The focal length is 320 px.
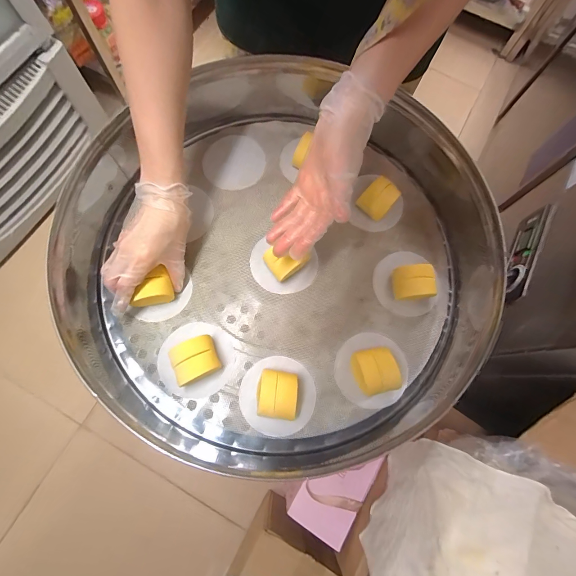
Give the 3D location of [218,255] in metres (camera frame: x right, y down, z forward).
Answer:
(-0.099, -0.046, 0.454)

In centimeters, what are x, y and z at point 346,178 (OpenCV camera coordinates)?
(5.6, -10.5, 30.3)

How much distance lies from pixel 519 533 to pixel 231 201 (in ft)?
1.779

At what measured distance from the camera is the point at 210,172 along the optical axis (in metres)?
0.482

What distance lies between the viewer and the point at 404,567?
1.321 ft

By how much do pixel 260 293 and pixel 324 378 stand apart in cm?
14.4

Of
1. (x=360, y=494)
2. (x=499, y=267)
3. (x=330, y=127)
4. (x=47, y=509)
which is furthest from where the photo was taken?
(x=47, y=509)

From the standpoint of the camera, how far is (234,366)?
0.412 m

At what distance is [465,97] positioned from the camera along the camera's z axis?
1.346 m

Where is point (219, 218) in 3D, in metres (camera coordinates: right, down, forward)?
(-0.101, -0.104, 0.467)

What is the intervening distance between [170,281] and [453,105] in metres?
1.514

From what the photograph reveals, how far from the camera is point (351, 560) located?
589 mm

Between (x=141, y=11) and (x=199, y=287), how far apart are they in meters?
0.298

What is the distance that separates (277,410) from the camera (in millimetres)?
367

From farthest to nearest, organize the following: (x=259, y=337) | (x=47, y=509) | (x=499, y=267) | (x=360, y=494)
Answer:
(x=47, y=509)
(x=360, y=494)
(x=259, y=337)
(x=499, y=267)

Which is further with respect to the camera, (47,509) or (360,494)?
(47,509)

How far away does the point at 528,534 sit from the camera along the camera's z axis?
13.88 inches

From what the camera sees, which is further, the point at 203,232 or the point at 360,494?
the point at 360,494

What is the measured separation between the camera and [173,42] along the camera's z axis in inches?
12.62

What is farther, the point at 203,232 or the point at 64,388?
the point at 64,388

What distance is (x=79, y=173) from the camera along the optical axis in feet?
1.213

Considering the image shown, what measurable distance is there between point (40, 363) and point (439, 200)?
1.168 m

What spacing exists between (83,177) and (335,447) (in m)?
0.444
